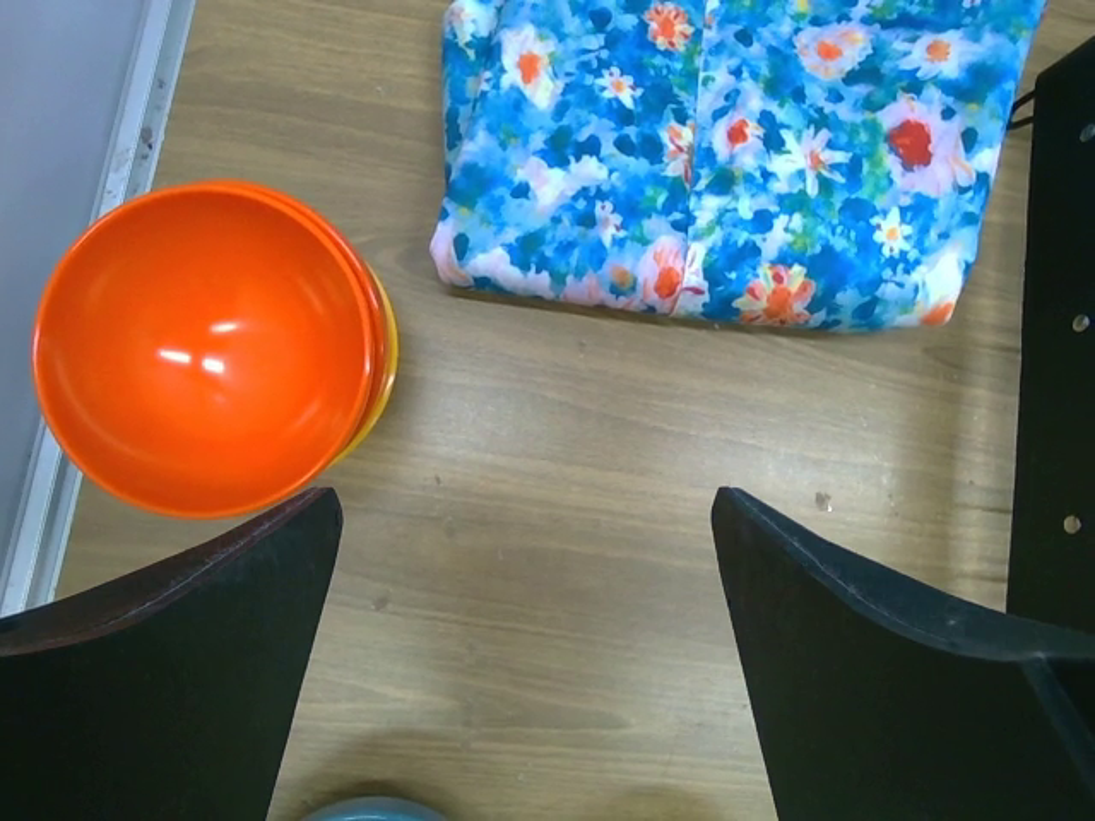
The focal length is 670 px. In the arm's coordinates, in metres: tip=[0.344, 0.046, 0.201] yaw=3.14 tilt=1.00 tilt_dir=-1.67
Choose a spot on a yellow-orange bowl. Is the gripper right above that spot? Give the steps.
Yellow-orange bowl: pixel (390, 351)
Where the gripper would land: (487, 500)
Gap right in the picture ~ -0.041 m
Gap up in the picture ~ 0.059 m
Picture right, in the arm's axes = (cos(yaw), sin(yaw)) = (cos(3.14), sin(3.14)) = (-1.000, 0.002)
Picture up, in the arm's axes = (-sin(yaw), cos(yaw)) = (-0.002, -1.000)
Move = gap right * picture right + gap up * picture up = -0.041 * (-1.000, 0.002) + 0.059 * (-0.002, -1.000) = (0.041, -0.059) m
Goal = tip + move = (0.344, 0.046) + (0.041, -0.059) = (0.385, -0.013) m
Length of the move = sqrt(0.041**2 + (-0.059)**2) = 0.072 m
Lined up (within 0.02 m)? 0.072 >= 0.02, so no
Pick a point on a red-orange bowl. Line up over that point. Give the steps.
Red-orange bowl: pixel (206, 342)
Where the gripper would land: (487, 500)
Gap right in the picture ~ -0.107 m
Gap up in the picture ~ 0.058 m
Picture right, in the arm's axes = (cos(yaw), sin(yaw)) = (cos(3.14), sin(3.14)) = (-1.000, 0.002)
Picture up, in the arm's axes = (-sin(yaw), cos(yaw)) = (-0.002, -1.000)
Move = gap right * picture right + gap up * picture up = -0.107 * (-1.000, 0.002) + 0.058 * (-0.002, -1.000) = (0.107, -0.058) m
Goal = tip + move = (0.344, 0.046) + (0.107, -0.058) = (0.451, -0.012) m
Length of the move = sqrt(0.107**2 + (-0.058)**2) = 0.122 m
Already lined up (within 0.02 m)? 0.122 >= 0.02, so no
